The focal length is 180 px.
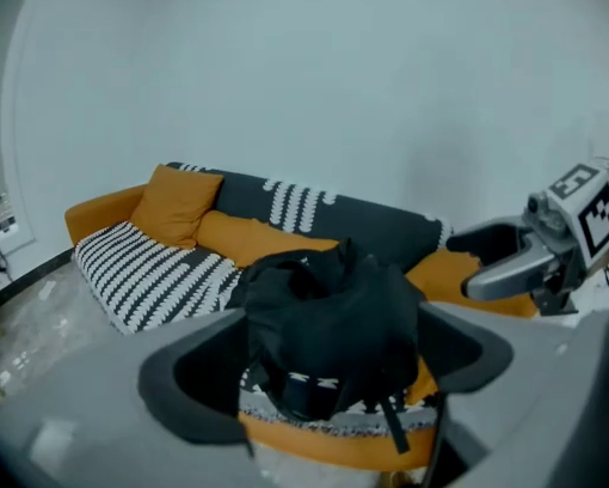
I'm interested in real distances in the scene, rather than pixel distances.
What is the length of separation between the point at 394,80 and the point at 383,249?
0.608m

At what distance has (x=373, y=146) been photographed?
553mm

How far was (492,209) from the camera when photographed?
1.553 ft

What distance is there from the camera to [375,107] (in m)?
0.487

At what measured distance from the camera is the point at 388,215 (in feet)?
2.002

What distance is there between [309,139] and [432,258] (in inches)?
24.20

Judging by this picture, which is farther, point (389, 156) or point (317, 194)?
point (317, 194)

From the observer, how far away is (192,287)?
554 mm

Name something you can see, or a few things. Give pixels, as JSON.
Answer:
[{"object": "backpack", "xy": [330, 316]}]

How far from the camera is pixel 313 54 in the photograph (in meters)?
0.461

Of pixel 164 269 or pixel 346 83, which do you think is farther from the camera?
pixel 164 269

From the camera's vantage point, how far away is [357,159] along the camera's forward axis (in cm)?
59.5

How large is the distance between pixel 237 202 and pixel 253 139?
28.8 centimetres

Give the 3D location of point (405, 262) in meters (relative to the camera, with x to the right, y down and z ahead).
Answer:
(0.360, 0.074, 0.590)

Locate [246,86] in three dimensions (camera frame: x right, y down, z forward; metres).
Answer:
(-0.274, -0.666, 0.603)

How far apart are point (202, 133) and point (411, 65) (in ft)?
3.235

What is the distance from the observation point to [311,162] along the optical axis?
2.171ft
